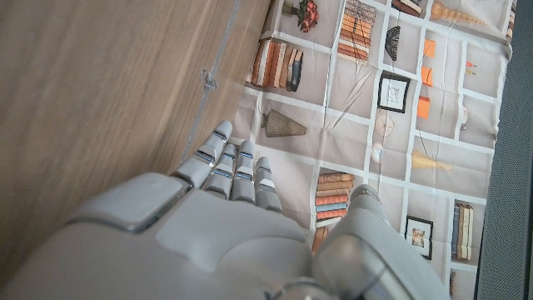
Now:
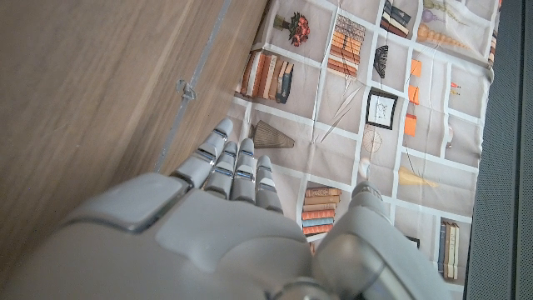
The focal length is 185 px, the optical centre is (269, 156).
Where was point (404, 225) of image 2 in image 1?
[417, 207]
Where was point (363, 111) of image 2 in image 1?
[375, 95]
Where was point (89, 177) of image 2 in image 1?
[136, 161]
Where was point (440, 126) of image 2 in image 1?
[454, 107]
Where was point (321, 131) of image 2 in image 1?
[332, 117]
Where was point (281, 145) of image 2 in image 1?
[292, 133]
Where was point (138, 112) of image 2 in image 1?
[172, 101]
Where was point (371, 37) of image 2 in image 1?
[381, 18]
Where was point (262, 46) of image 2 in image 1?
[271, 34]
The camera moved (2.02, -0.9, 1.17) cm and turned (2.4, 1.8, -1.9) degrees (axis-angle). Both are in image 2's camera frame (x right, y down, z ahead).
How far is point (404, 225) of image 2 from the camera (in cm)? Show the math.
Same point in image 1: (417, 207)
Lens distortion: small, but non-square pixels can throw off triangulation
Estimated depth ≈ 57.5 cm
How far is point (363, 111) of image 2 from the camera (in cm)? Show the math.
Same point in image 1: (375, 95)
Lens distortion: small
With the camera's turn undone = (375, 95) rotated by (-2.4, -1.8, 1.9) degrees = (368, 108)
Parallax in x = 368 − 363 = 5 px, too small to triangulate
Estimated depth ≈ 58.9 cm
